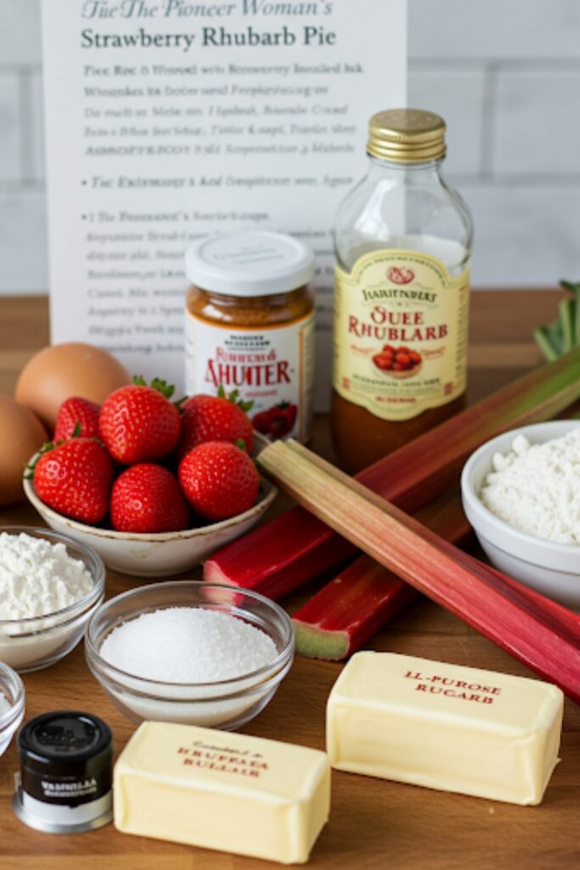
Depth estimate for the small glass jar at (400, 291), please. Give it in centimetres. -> 100.4cm
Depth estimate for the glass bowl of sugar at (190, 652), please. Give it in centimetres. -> 86.2cm
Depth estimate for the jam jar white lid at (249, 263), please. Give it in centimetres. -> 103.0cm
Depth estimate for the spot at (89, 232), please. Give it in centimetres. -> 110.3cm
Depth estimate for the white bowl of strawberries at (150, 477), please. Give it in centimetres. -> 94.4cm
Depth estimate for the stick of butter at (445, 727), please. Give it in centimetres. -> 82.1cm
